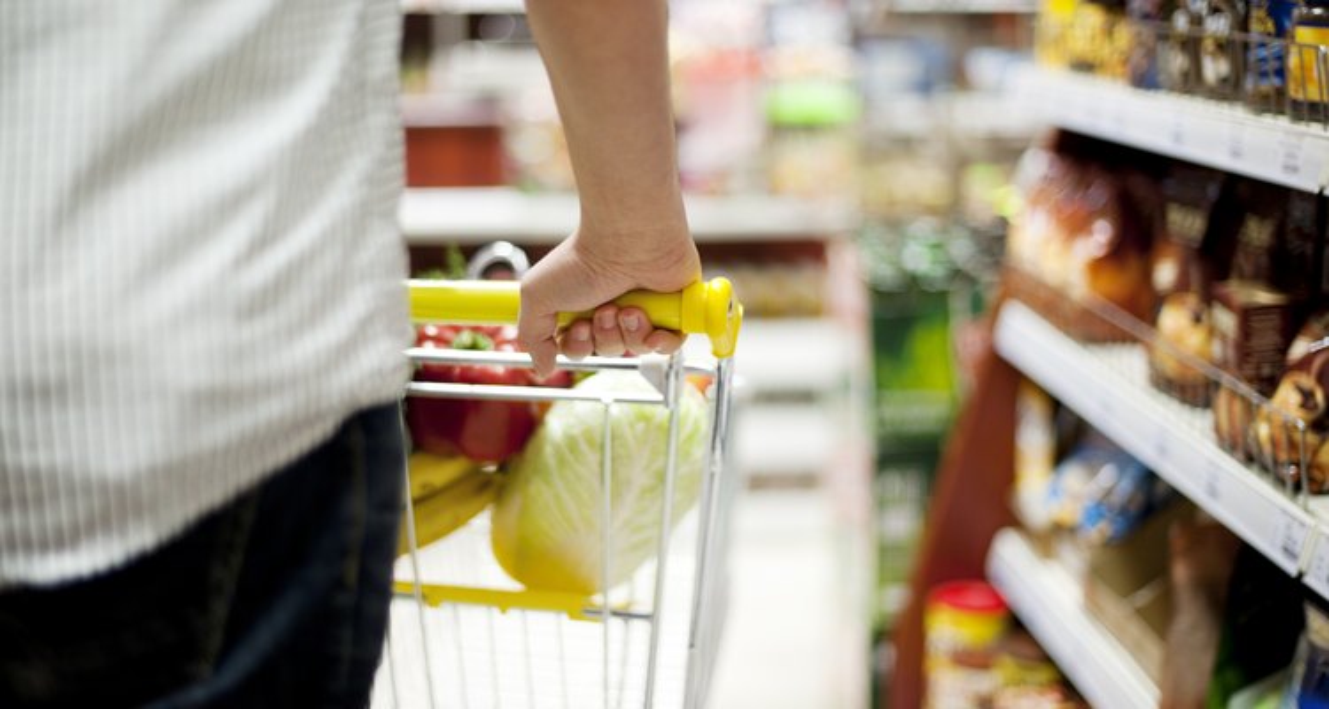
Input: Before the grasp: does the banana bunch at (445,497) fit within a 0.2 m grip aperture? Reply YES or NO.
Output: YES
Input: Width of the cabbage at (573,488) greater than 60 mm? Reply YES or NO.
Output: YES
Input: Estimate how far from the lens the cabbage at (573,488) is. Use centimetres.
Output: Looks like 174.1 cm.
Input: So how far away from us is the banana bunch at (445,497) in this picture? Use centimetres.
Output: The banana bunch at (445,497) sits about 179.4 cm away.
